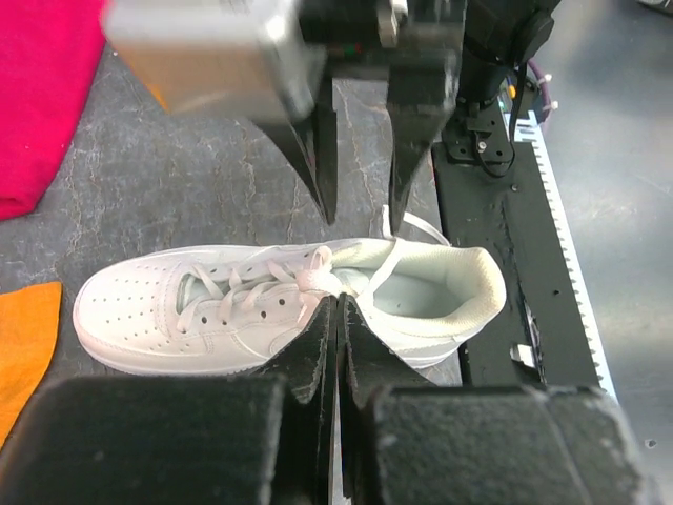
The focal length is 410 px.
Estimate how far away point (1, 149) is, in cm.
33.4
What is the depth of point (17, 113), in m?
0.355
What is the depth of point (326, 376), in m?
0.082
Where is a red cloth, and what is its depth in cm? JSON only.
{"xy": [53, 41], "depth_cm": 39.5}
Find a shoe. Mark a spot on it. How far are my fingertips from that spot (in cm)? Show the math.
Where the fingertips would meet: pixel (337, 305), depth ≈ 14.9 cm
Shoe: pixel (206, 309), depth ≈ 25.0 cm
Forward = object depth - fingertip depth = 25.0 - 14.9 = 10.1 cm
Right of the fingertips ≈ -8.1 cm
Down from the fingertips ≈ 1.5 cm
Distance = √(forward² + right² + down²) = √(10.1² + (-8.1)² + 1.5²) = 13.0 cm
